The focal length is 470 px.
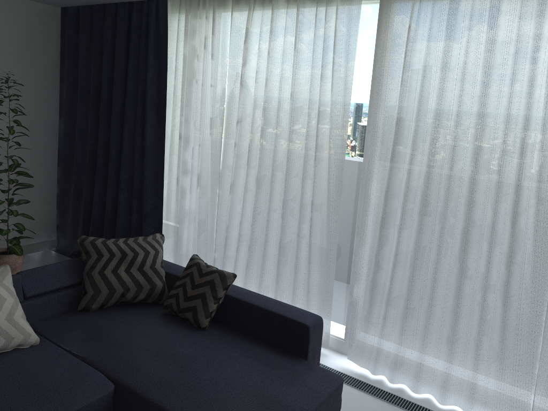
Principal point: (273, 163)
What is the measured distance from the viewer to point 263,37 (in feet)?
11.7

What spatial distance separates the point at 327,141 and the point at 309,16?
0.90 m

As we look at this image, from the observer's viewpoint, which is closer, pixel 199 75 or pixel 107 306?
pixel 107 306

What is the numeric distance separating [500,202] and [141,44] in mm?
3169

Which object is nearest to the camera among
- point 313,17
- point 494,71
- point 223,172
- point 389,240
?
point 494,71

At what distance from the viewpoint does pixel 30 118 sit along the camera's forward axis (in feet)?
15.6

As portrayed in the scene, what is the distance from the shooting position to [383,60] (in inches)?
118

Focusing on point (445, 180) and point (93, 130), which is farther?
point (93, 130)

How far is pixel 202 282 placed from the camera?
303cm

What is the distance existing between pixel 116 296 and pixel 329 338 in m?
1.50

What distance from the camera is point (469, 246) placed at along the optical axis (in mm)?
2736

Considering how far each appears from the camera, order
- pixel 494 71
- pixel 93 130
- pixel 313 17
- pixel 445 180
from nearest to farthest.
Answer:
pixel 494 71 → pixel 445 180 → pixel 313 17 → pixel 93 130

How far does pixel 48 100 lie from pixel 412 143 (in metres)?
3.78

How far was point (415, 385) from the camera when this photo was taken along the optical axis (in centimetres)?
297

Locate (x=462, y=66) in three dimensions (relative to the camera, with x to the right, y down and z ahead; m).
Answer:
(1.09, -0.56, 2.73)

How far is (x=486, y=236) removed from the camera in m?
2.72

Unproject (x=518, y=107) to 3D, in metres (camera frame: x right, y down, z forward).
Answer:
(1.35, -0.31, 2.61)

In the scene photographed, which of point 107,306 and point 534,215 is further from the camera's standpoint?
point 107,306

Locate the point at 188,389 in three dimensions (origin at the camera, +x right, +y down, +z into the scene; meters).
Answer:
(-0.42, 1.11, 2.31)

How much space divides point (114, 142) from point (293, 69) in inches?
79.4

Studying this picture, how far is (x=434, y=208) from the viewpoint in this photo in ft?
9.45

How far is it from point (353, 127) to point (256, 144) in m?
0.80

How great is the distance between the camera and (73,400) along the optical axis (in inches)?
86.2
